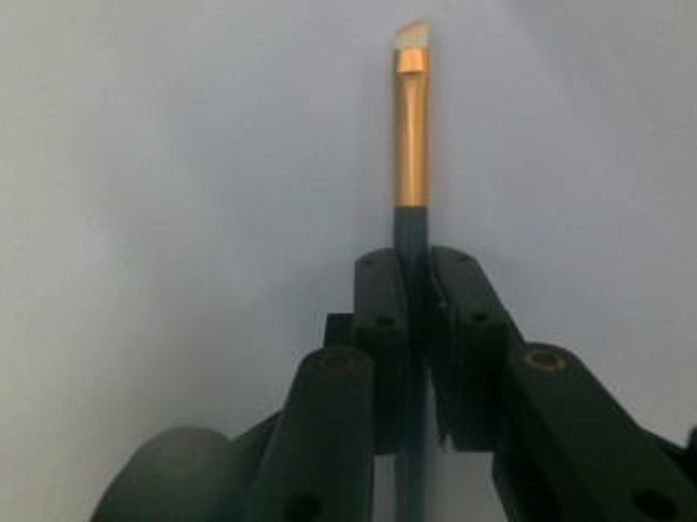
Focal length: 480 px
pixel (643, 181) z distance from camera	4.1 inches
pixel (166, 488) distance from lens	2.0 inches
depth reading for pixel (663, 305)	4.1 inches
